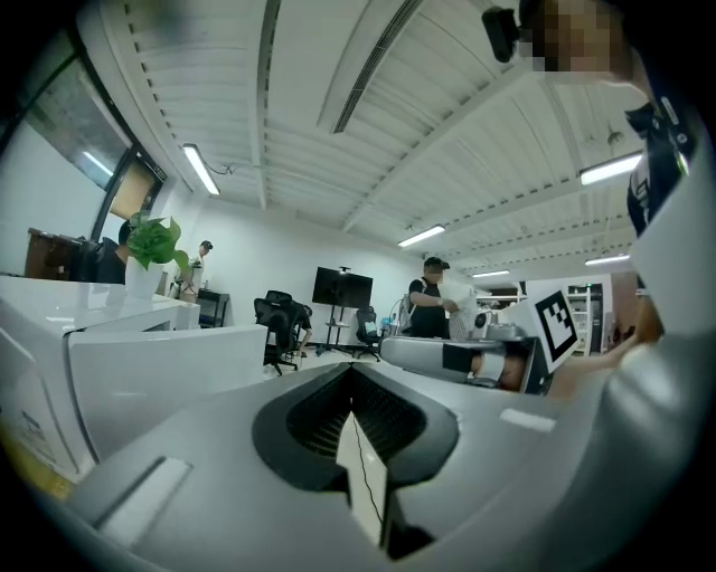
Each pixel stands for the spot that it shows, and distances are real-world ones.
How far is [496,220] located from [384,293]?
9.253ft

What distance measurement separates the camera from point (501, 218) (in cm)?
241.3

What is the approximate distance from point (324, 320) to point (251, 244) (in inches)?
83.39

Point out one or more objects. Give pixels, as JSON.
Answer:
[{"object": "microwave", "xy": [56, 346]}]

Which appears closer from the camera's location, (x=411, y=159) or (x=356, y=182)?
(x=411, y=159)

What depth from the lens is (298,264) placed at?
3.30 metres

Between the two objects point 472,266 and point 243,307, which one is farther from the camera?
point 472,266

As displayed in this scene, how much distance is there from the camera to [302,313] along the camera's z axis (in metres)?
1.92

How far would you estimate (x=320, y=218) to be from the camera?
3.51 metres

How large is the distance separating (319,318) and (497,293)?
5.63 meters

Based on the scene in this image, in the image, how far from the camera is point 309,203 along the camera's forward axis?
3.07 meters

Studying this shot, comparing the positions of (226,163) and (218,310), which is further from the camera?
(218,310)

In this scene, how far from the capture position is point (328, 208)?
3.16m

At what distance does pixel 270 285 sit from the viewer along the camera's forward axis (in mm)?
3075

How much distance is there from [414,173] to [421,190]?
0.37m

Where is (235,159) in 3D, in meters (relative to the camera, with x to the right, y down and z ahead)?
(-1.776, -1.911, 1.884)

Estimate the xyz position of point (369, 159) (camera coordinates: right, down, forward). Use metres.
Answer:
(0.200, -1.623, 1.867)

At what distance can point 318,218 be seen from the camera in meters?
3.49
